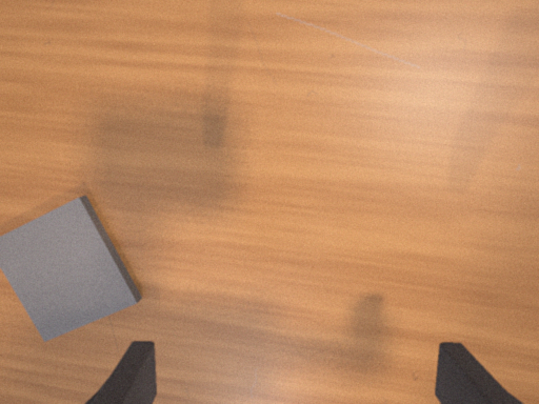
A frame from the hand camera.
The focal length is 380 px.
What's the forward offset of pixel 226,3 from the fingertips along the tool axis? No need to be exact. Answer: Roughly 2 inches ahead of the tips.
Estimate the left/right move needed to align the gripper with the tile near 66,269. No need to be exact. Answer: Approximately 4 inches to the left.
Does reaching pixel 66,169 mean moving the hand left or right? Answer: Going by the photo, left.
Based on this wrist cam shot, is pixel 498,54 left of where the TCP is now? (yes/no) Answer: No
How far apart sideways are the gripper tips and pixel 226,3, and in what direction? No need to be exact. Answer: My estimate is 1 inch to the left.
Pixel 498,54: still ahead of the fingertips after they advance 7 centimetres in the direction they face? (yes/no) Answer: No
